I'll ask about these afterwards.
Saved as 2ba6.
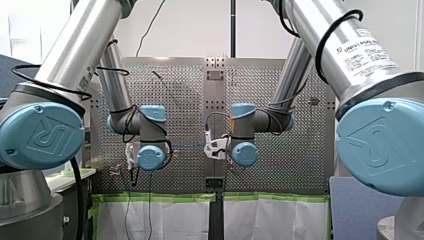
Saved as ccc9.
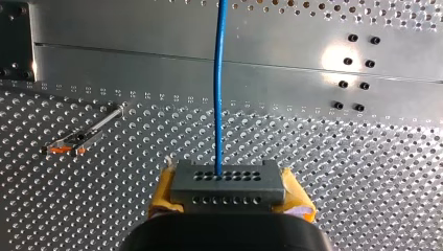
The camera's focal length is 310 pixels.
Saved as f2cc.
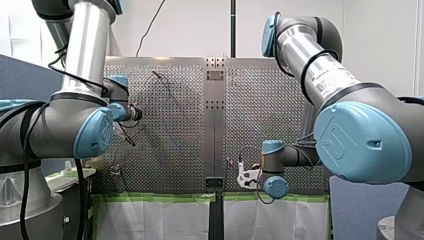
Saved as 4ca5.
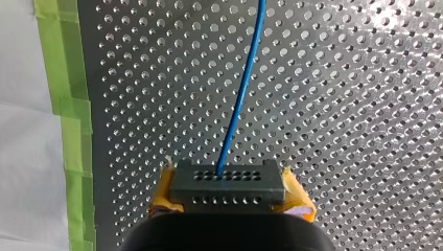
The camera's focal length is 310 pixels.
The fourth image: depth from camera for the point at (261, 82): 37.0 cm.
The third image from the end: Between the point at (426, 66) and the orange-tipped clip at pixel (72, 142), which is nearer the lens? The orange-tipped clip at pixel (72, 142).
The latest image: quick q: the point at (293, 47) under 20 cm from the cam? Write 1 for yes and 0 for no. 0
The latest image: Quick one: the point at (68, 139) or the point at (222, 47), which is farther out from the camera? The point at (68, 139).
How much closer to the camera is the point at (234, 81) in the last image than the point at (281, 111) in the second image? 7.3 cm.
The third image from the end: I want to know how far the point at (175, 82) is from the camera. 43.1 cm.
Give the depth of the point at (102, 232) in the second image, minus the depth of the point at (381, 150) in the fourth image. 11.2 cm.
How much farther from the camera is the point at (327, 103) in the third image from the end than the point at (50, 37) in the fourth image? 7.2 cm.
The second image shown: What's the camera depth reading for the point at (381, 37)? 41.5 cm.
